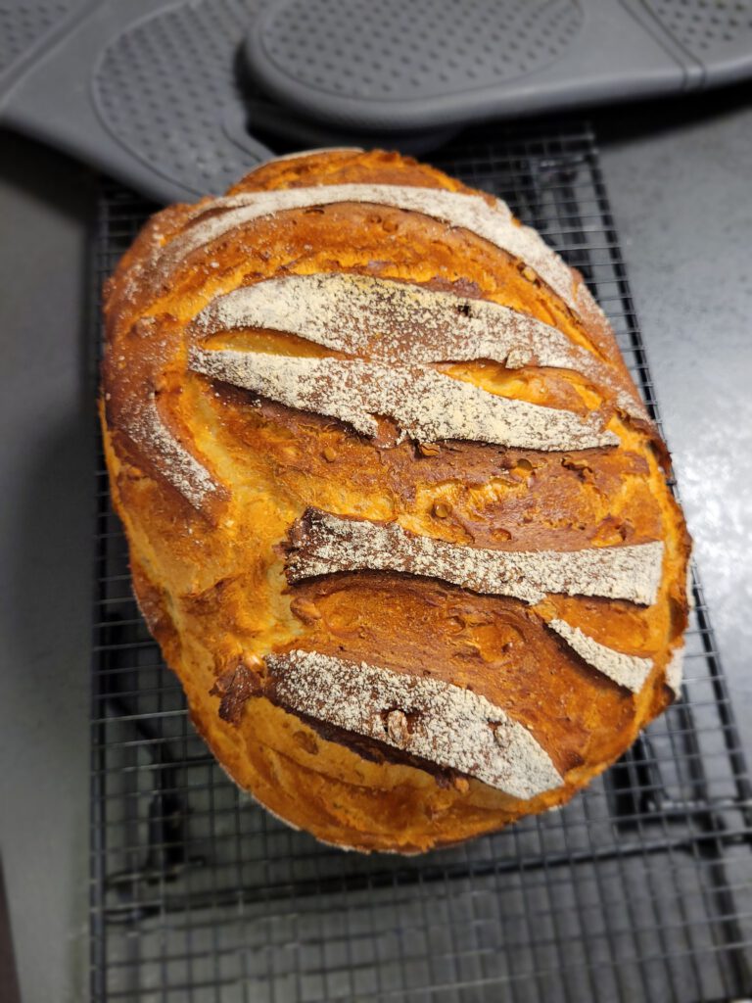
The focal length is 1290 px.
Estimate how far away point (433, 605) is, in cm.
46.3
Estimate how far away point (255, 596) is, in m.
0.478
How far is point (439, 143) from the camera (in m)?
0.644
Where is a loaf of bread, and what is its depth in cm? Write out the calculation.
Pixel: (387, 501)
Edges: (257, 169), (517, 817)
Size in pixels = sqrt((517 - 257)^2 + (817 - 169)^2) = 698 px
Physical size: about 26.0 cm
Depth = focal length * physical size / size in pixels = 1290 * 26.0 / 698 = 48.1 cm
